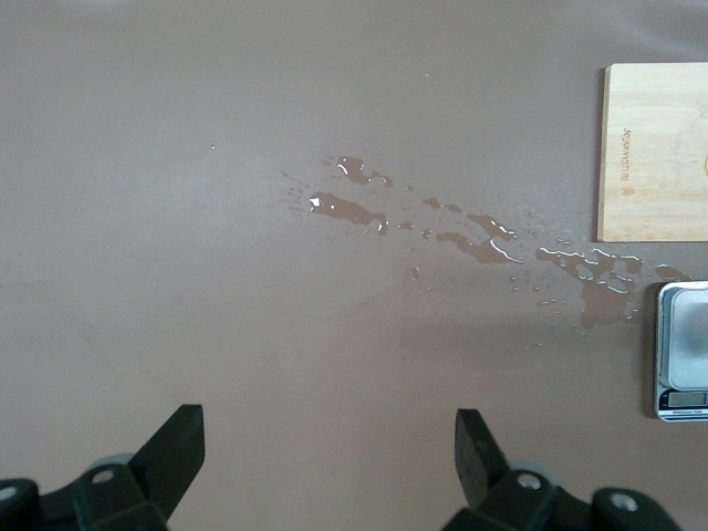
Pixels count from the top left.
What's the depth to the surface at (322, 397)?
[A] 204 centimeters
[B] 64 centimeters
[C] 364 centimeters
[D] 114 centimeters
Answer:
[B]
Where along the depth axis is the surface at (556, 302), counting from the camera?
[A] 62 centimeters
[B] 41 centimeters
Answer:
[A]
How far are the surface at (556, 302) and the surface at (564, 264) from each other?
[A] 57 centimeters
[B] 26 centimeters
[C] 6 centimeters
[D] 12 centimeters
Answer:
[C]
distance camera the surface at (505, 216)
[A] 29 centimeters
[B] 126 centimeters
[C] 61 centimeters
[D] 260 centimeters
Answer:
[C]
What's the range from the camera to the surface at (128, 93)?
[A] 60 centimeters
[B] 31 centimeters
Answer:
[A]
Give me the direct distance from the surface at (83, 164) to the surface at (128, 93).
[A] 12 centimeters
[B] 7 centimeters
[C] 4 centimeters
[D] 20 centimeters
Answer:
[A]
